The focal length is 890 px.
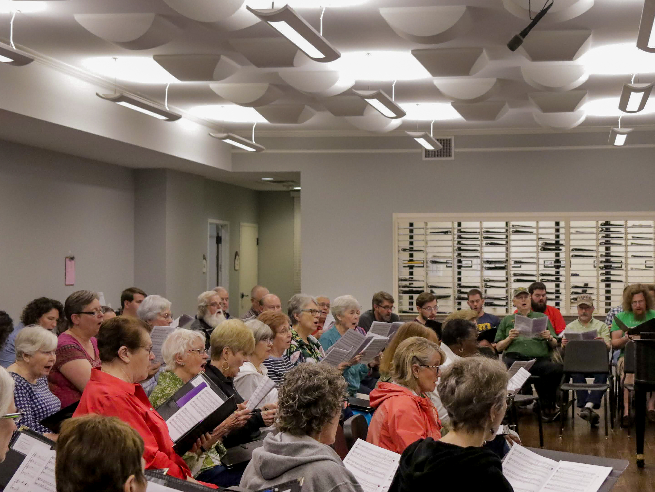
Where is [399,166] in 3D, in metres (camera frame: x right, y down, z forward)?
(1.03, -1.15, 12.71)

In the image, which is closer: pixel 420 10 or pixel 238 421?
pixel 238 421

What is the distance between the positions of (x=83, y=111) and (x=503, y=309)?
248 inches

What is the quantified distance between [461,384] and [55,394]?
3216 mm

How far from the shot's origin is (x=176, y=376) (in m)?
4.75

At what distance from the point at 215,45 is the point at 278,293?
966 cm

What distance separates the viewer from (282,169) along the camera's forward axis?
1308cm

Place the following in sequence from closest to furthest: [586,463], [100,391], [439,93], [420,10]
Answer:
[586,463] < [100,391] < [420,10] < [439,93]

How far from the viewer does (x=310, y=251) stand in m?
12.8

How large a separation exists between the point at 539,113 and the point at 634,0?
4330 millimetres

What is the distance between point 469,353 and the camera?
6148mm

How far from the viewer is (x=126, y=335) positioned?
394cm

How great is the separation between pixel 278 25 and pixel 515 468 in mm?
3685

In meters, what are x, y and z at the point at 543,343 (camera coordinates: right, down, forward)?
(2.29, 1.03, 9.21)

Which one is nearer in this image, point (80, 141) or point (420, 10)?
point (420, 10)

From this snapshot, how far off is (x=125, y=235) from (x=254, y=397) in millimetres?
8278

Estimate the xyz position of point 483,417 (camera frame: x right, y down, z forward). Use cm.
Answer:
(47, 51, 263)

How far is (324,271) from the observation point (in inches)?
504

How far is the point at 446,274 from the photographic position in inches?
492

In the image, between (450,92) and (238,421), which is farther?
(450,92)

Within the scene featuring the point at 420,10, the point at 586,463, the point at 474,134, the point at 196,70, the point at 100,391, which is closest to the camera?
the point at 586,463

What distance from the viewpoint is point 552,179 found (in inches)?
480

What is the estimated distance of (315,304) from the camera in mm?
7907
